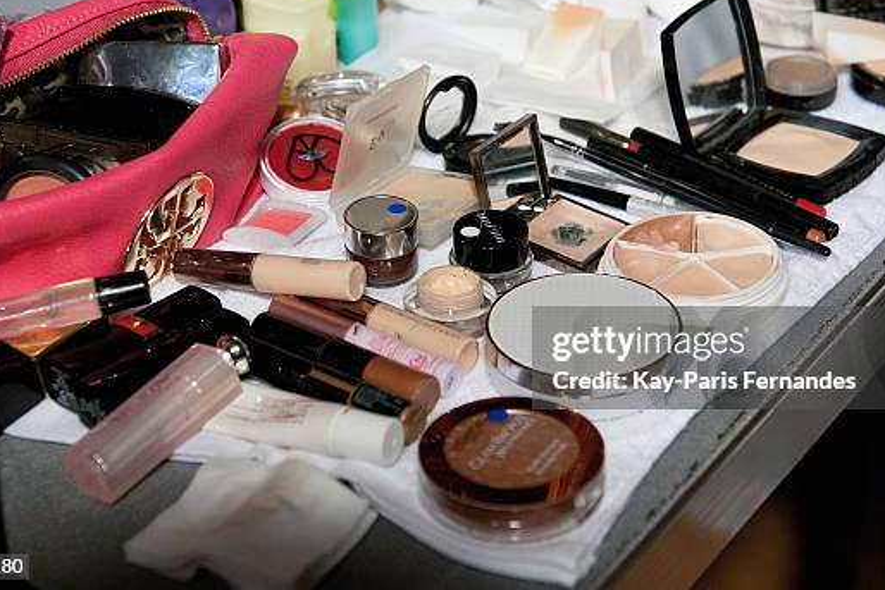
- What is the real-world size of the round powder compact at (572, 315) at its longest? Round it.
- Around 8 cm
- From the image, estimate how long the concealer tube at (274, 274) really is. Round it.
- Around 9 cm
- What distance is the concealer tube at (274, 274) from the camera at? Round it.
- Around 93 cm
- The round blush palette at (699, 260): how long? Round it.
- Around 8 cm
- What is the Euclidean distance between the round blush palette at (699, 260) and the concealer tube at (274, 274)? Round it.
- Around 20 cm
